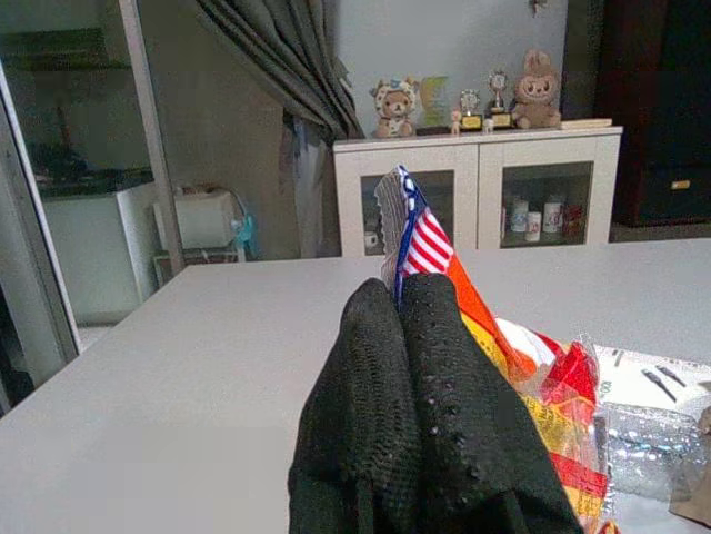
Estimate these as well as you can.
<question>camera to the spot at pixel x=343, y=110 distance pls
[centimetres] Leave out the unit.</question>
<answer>132.6</answer>
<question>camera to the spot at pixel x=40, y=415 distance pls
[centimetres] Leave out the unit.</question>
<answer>40.3</answer>
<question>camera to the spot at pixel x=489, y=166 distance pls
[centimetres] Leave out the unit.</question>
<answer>110.6</answer>
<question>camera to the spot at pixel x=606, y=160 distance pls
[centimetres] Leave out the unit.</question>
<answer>111.0</answer>
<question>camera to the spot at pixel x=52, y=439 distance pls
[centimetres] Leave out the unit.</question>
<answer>36.9</answer>
